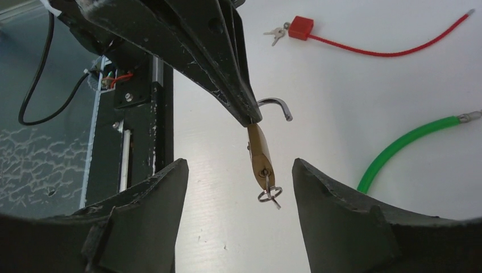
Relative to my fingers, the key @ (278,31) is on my right.
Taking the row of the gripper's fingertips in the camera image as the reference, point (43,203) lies below it.
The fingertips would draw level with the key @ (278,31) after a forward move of 0.319 m.
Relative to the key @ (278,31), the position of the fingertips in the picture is lower.
